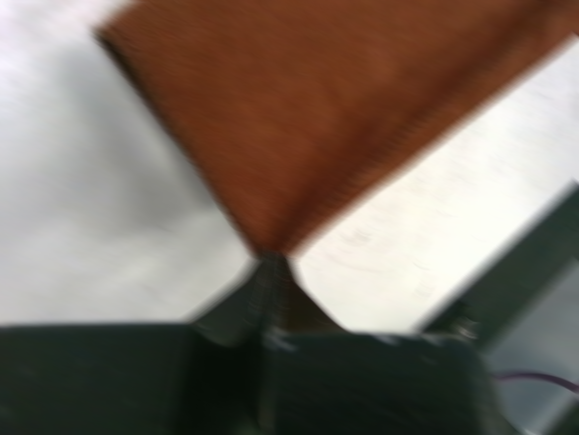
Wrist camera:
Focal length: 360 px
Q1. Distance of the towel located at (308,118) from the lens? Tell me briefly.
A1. Somewhere near 19.7 centimetres.

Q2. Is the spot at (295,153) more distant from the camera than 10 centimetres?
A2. yes

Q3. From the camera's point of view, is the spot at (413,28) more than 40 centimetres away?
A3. no

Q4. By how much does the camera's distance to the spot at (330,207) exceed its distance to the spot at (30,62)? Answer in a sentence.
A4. It's 7.8 centimetres deeper.

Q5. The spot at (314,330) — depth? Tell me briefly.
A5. Close to 7.4 centimetres.

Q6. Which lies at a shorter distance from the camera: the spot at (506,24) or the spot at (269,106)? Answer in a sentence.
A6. The spot at (269,106) is the nearer one.

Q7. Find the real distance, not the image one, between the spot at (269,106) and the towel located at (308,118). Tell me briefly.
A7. Close to 2.5 centimetres.

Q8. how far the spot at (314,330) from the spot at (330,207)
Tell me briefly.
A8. About 14.1 centimetres apart.

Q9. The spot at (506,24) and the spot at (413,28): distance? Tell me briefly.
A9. 8.6 centimetres or so.

